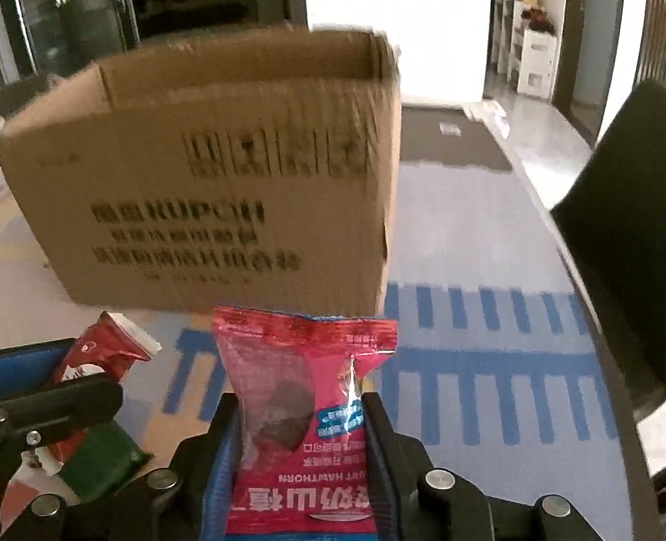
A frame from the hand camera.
Can you tell how far the green wrapper near (102, 462) is from the camera (centimeters)? Leave out the unit. 15.9
From where this photo was taken, how far away is the pink hawthorn packet near (304, 427) (centimeters)? Leave out the unit. 9.4
Along the viewing direction, how far away is the table near (476, 368) (centimeters)? Leave out the unit. 22.2
What's the depth to the surface at (429, 357) (centimeters)? Leave out the unit. 22.8
Who's closer to the camera, the surface at (587, 118) or the surface at (242, 374)? surface at (242, 374)
Given the surface at (519, 291) and the surface at (546, 433), return the one closer to the camera. surface at (546, 433)
